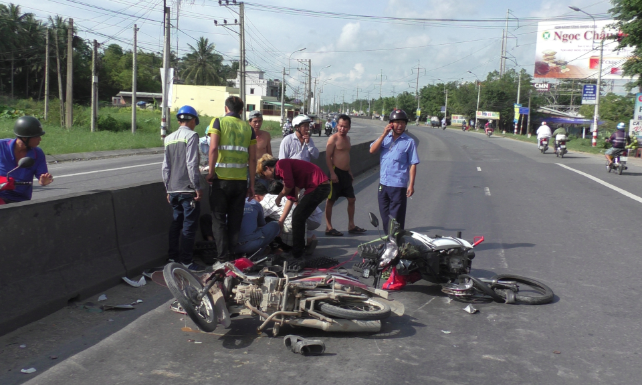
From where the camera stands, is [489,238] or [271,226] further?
[489,238]

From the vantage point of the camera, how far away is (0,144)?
201 inches

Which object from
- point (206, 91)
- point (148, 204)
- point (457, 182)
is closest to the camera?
point (148, 204)

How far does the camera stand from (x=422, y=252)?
17.8ft

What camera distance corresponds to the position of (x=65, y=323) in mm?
4504

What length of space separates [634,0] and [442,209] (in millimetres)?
18145

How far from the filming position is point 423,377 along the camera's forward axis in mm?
3697

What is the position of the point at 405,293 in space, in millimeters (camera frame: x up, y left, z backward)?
(-1048, -881, -5684)

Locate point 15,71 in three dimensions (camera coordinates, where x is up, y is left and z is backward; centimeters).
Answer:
(1496, 3770, -6725)

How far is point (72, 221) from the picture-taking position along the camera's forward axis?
498 cm

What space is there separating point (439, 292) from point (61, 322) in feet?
11.8

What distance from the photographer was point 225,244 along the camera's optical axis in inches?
247

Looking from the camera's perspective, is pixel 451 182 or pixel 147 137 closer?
pixel 451 182

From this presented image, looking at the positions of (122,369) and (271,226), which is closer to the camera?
(122,369)

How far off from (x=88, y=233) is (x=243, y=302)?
1794mm

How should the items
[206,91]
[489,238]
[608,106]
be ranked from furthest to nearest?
1. [206,91]
2. [608,106]
3. [489,238]

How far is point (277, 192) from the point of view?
6.81 meters

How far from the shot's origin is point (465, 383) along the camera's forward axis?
142 inches

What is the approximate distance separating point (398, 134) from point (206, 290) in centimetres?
354

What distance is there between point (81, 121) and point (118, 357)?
32.6m

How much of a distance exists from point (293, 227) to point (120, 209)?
2.02m

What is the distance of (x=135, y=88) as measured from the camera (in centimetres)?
3284

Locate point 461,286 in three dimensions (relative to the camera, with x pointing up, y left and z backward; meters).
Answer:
(-0.92, -1.37, -5.32)
